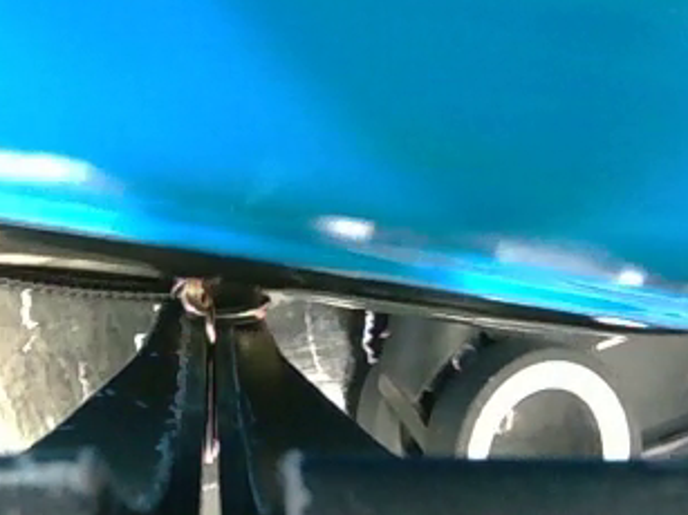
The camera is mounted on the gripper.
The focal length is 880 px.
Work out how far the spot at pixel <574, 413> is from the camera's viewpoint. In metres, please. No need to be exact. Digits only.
0.23

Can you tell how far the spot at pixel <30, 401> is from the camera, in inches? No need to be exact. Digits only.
10

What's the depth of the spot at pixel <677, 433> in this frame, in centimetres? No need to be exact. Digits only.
29

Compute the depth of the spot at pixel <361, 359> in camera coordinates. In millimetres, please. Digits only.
261

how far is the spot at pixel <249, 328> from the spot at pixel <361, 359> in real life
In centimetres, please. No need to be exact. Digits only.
14

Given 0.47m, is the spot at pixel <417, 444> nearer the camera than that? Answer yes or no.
Yes.

